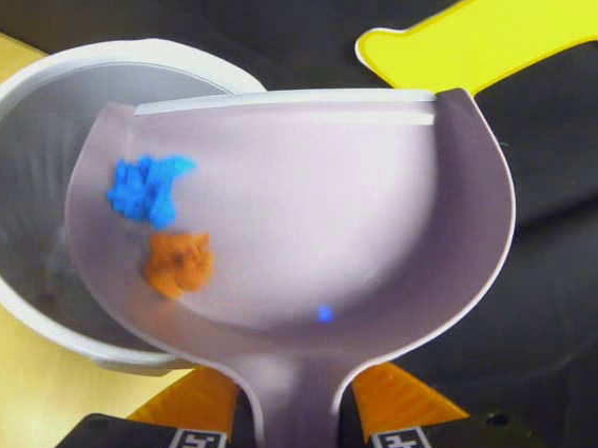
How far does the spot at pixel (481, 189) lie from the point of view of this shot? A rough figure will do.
14cm
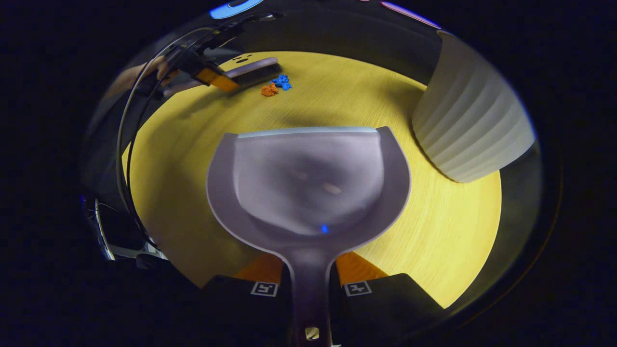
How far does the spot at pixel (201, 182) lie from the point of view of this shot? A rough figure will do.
19cm
